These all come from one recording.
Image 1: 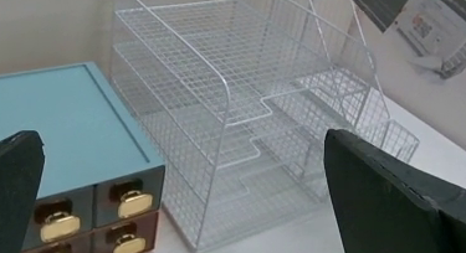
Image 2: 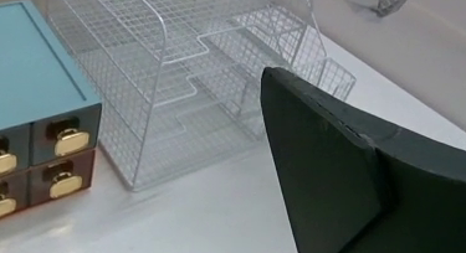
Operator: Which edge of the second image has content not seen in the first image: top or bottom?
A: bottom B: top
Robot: A
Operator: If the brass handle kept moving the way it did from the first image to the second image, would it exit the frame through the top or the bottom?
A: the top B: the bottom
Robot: A
